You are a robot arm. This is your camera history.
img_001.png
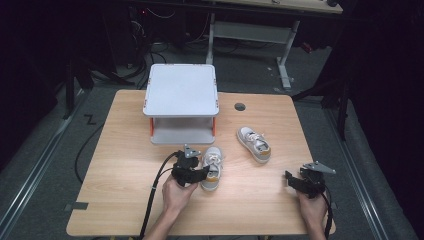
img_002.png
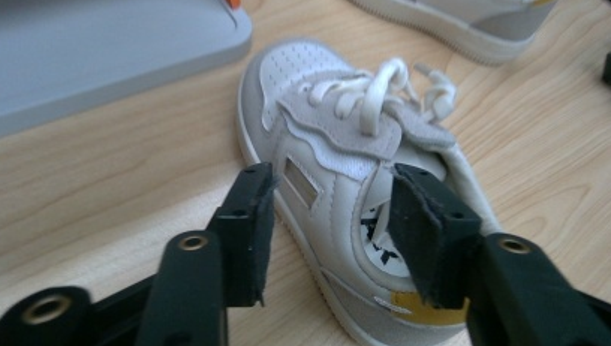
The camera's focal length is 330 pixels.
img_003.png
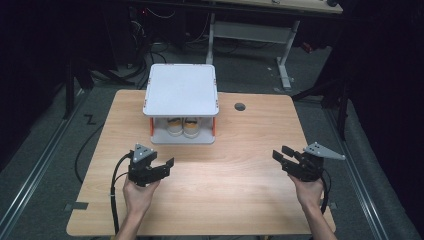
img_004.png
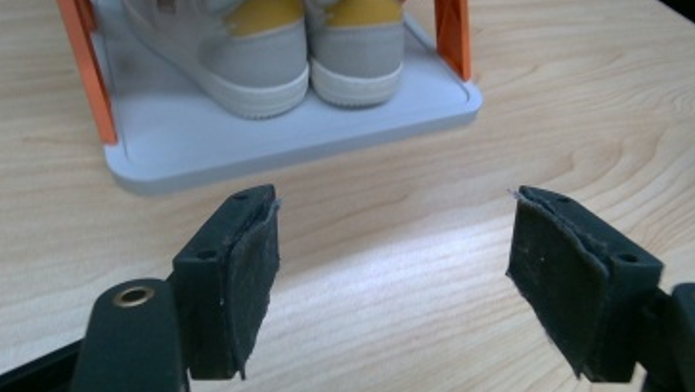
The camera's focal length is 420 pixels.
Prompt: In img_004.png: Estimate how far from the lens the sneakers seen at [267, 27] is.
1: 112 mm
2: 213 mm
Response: 2: 213 mm

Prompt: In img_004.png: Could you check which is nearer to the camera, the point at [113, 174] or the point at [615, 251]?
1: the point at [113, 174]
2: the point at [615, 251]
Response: 2: the point at [615, 251]

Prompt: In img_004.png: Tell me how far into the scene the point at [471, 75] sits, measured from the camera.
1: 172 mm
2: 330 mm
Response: 2: 330 mm

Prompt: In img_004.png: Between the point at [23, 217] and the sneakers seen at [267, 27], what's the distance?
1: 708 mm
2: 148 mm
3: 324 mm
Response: 2: 148 mm

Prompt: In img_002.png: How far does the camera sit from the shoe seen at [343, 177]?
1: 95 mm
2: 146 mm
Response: 1: 95 mm

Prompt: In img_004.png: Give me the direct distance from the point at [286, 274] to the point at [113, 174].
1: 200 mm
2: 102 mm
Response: 2: 102 mm

